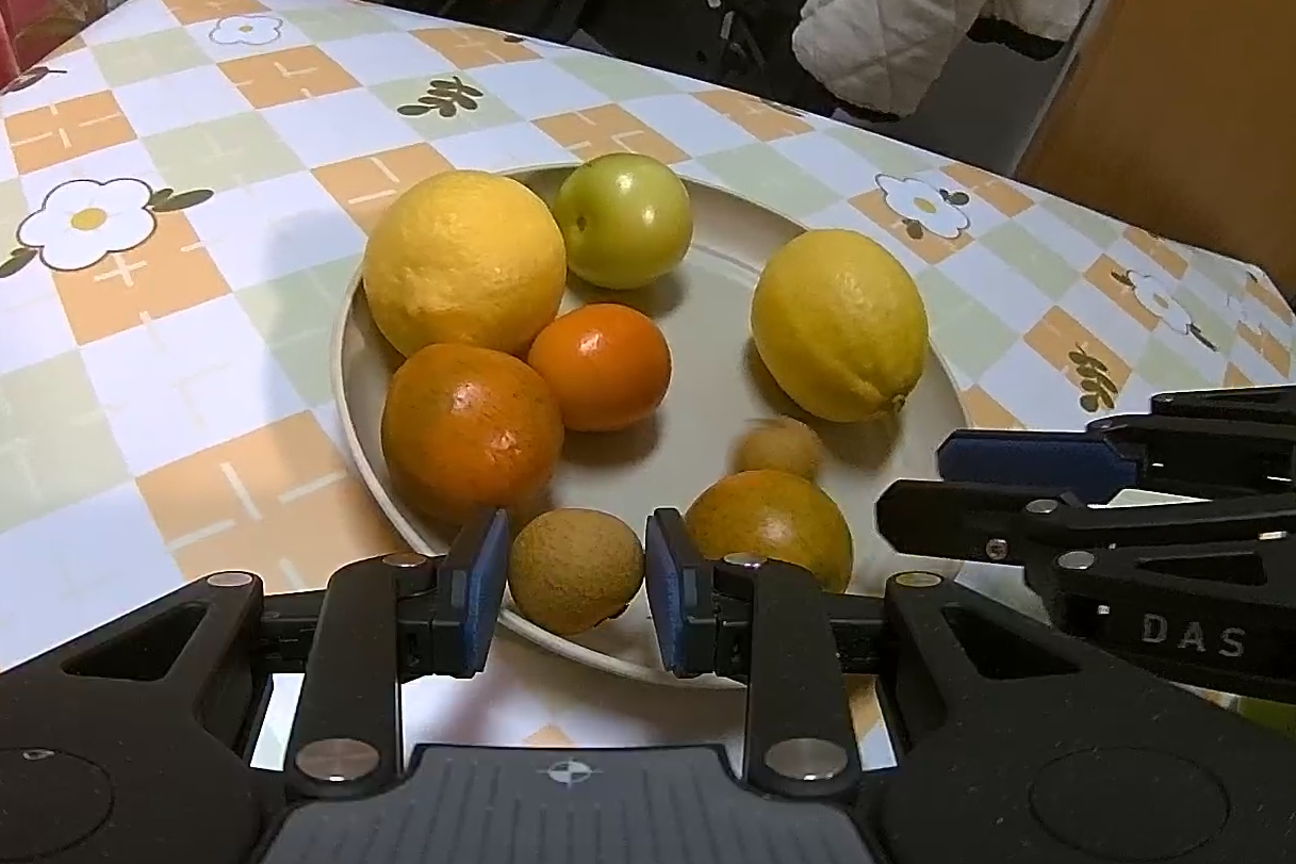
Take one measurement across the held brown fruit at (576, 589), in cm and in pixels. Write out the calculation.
Physical size ~ 2.6 cm
Endpoints: (576, 508), (576, 636)
Size in the image = 636 - 508 = 128 px
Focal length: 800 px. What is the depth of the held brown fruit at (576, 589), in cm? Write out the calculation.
Distance from the camera = focal length * physical size / size in the image = 800 * 2.6 / 128 = 16.2 cm
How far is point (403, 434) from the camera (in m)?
0.18
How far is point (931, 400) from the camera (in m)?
0.24
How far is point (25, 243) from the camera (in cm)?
23.5
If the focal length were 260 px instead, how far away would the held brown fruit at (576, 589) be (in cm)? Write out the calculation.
Distance from the camera = focal length * physical size / size in the image = 260 * 2.6 / 128 = 5.3 cm
